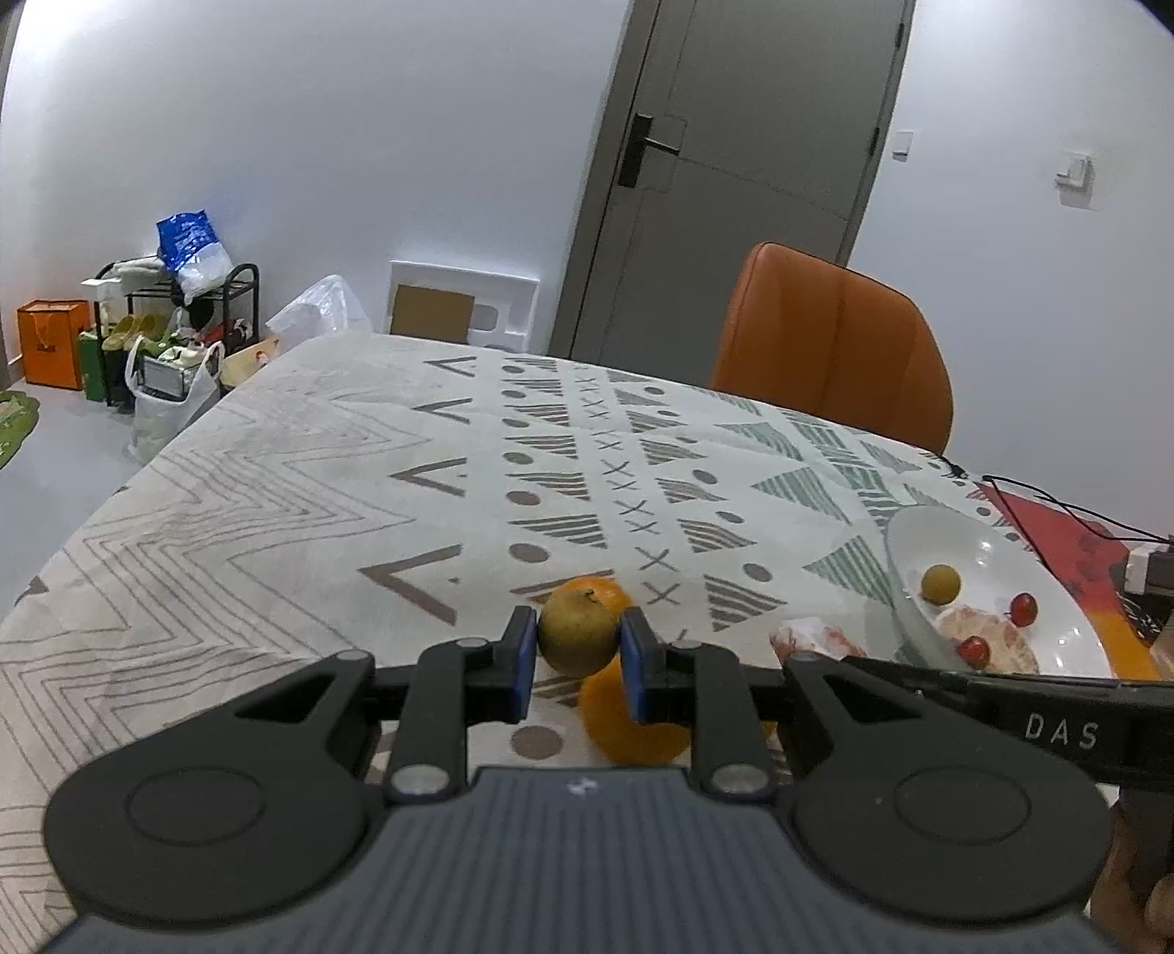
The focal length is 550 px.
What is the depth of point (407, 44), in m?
1.122
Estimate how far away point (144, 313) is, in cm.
135.4
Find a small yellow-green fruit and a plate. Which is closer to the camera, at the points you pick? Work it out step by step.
Small yellow-green fruit: pixel (577, 627), depth ~ 13.9 cm
Plate: pixel (996, 568), depth ~ 31.6 cm
Compare the depths: 13.9 < 31.6
Answer: small yellow-green fruit
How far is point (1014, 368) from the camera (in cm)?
88.0
